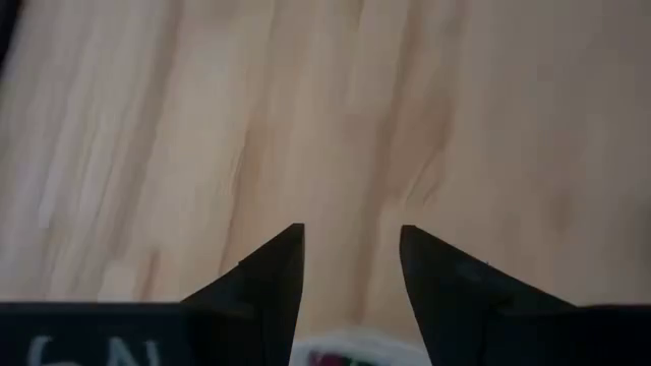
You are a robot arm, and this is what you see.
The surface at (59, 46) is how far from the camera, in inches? Roughly 15.7 in from the viewpoint.
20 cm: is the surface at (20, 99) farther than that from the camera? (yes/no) Yes.
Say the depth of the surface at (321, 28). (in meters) Maybe 0.319 m.
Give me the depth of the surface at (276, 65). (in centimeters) I'd estimate 32.4 cm.
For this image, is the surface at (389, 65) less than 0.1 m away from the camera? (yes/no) No.
